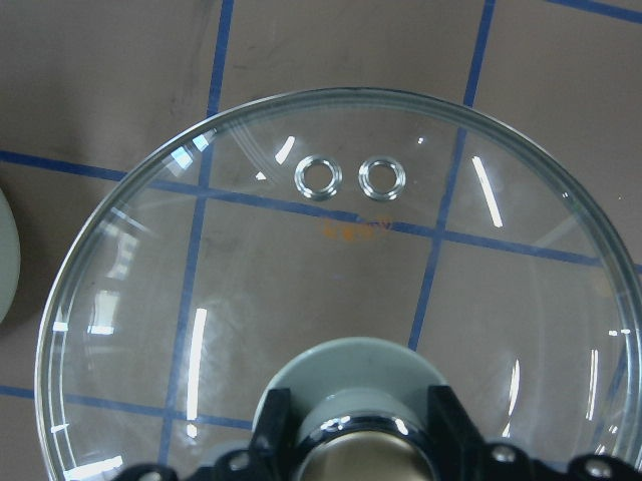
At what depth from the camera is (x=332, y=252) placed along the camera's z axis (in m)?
0.442

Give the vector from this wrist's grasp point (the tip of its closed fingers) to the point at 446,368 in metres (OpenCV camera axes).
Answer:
(0.104, 0.066, 0.286)

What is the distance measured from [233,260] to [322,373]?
0.287 meters

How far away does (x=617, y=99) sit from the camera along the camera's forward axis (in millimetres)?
450

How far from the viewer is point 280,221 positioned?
1.366 ft

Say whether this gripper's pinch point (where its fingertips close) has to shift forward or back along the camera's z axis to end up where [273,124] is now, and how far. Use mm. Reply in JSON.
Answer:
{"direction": "forward", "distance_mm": 33}

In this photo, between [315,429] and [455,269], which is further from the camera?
[455,269]

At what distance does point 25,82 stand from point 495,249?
1.489ft

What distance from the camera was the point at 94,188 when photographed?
0.438 m

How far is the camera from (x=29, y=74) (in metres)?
0.417

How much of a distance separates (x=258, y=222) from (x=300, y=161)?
0.213 m

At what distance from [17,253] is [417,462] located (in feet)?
1.432

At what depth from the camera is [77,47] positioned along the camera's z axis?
41.6cm

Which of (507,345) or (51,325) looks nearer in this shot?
(51,325)

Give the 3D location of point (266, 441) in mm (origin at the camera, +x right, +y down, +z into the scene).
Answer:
(-16, 53, 120)

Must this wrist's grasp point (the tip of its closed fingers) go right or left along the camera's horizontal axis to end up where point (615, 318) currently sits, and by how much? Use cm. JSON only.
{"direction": "right", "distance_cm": 10.9}

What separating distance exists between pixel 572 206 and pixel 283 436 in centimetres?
13.9

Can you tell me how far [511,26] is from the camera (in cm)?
43.3

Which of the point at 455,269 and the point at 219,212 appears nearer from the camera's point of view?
the point at 219,212

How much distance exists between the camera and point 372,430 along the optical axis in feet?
0.409

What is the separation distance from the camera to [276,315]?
1.368 ft

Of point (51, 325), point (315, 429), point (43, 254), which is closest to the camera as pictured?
point (315, 429)

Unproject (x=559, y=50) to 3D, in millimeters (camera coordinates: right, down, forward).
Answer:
(221, -178, 439)

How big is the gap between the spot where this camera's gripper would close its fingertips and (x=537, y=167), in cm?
11.6

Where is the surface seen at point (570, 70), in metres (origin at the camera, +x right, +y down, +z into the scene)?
(0.233, -0.160, 0.443)

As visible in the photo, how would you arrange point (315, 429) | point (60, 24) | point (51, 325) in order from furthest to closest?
point (60, 24)
point (51, 325)
point (315, 429)

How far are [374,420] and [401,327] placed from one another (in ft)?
1.182
